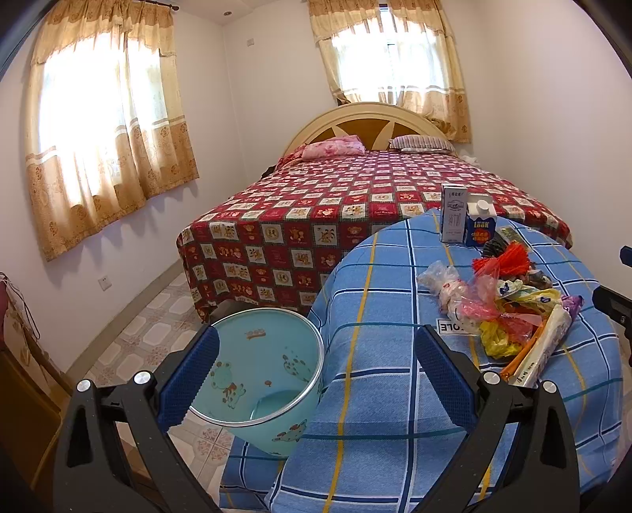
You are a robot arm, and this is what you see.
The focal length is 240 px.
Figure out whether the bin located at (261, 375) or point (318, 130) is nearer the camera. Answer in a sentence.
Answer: Checking point (318, 130) against the bin located at (261, 375), the one with less depth is the bin located at (261, 375).
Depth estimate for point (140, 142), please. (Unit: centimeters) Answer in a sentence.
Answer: The image puts point (140, 142) at a depth of 123.1cm.
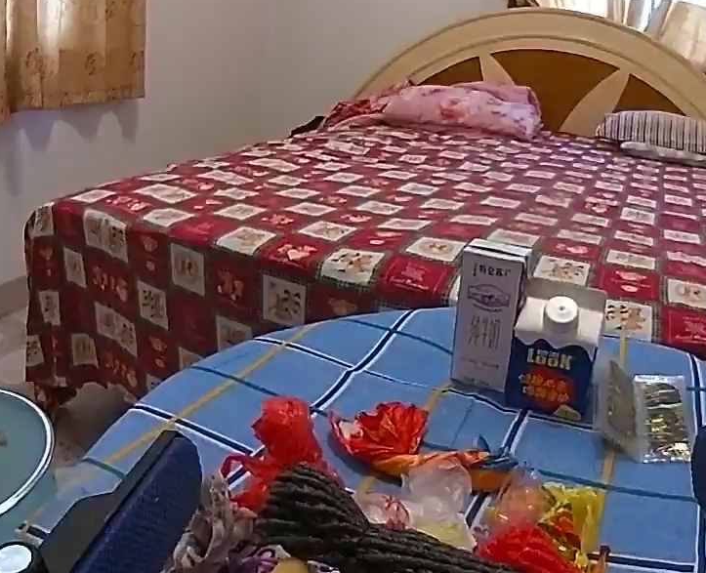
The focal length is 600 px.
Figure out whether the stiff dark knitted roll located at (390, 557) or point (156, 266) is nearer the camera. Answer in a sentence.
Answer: Checking point (156, 266) against the stiff dark knitted roll located at (390, 557), the one with less depth is the stiff dark knitted roll located at (390, 557).
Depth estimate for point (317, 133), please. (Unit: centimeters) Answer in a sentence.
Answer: The image puts point (317, 133) at a depth of 211.4cm.
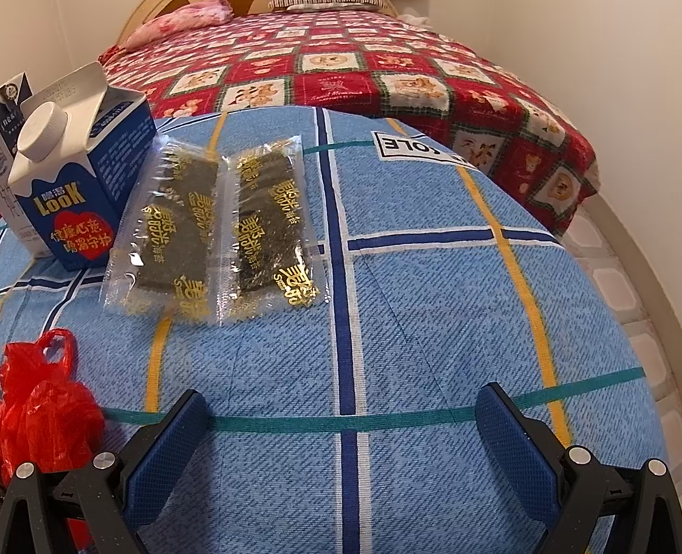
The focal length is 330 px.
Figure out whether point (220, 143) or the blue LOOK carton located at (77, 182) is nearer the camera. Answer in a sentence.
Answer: Checking the blue LOOK carton located at (77, 182) against point (220, 143), the one with less depth is the blue LOOK carton located at (77, 182).
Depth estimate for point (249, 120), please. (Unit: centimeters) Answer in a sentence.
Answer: The image puts point (249, 120) at a depth of 22.1cm.
